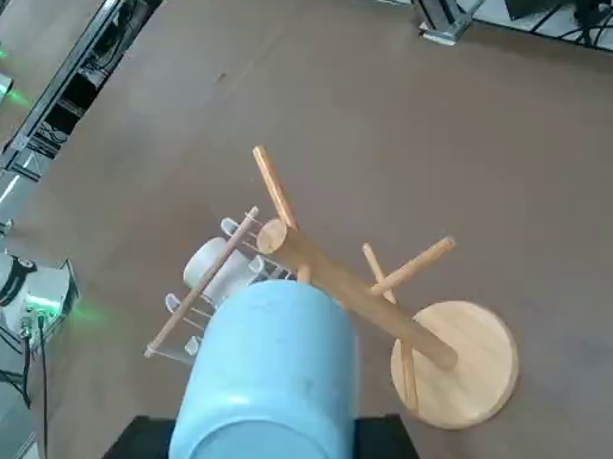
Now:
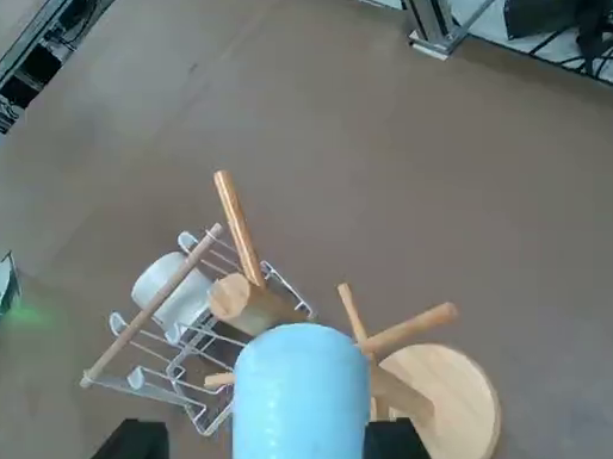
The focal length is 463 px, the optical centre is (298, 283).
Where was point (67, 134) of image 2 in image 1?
[111, 149]
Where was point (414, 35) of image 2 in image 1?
[423, 26]
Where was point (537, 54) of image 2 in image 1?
[538, 31]
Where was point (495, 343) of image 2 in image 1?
[510, 295]
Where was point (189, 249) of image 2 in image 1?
[230, 232]
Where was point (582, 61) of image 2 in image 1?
[580, 32]
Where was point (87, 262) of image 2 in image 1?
[138, 262]
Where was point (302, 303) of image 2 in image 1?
hidden
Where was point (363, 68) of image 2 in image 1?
[377, 61]
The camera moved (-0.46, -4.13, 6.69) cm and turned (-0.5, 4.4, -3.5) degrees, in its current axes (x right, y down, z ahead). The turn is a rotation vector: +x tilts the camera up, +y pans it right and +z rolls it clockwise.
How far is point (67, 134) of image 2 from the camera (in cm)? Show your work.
Same point in image 1: (111, 149)
Lens distortion: small
Corrected for the turn = (111, 149) rotated by (0.5, -4.4, 3.5) degrees = (77, 127)
Disparity in x = 77 - 67 = 10 px
Pixels from centre = 77 - 298 = -221 px
Depth = (focal length * move right - pixels from centre * move ahead) / disparity = (463 * (-0.46) - (-221) * 6.69) / 10 = (-212.98 - (-1478.49)) / 10 = 1265.51 / 10 = 126.6 cm
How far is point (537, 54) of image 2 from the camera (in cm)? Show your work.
Same point in image 1: (538, 31)
Lens distortion: small
Corrected for the turn = (538, 31) rotated by (0.5, -4.4, 3.5) degrees = (510, 49)
Disparity in x = 510 - 537 = -27 px
Pixels from centre = 510 - 298 = 212 px
Depth = (focal length * move right - pixels from centre * move ahead) / disparity = (463 * (-0.46) - 212 * 6.69) / (-27) = (-212.98 - 1418.28) / (-27) = -1631.26 / (-27) = 60.4 cm
